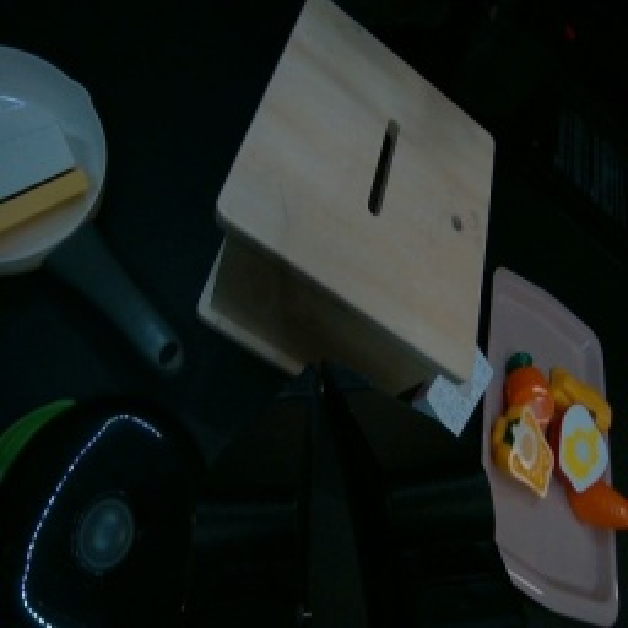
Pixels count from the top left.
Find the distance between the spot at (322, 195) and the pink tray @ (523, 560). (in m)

~0.290 meters

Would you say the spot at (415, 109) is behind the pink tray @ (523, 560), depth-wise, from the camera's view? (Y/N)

N

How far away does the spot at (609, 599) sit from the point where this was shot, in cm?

~33.0 centimeters

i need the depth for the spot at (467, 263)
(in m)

~0.245 meters

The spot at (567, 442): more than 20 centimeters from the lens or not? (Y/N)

Y

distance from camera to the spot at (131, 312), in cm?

~24.5 centimeters

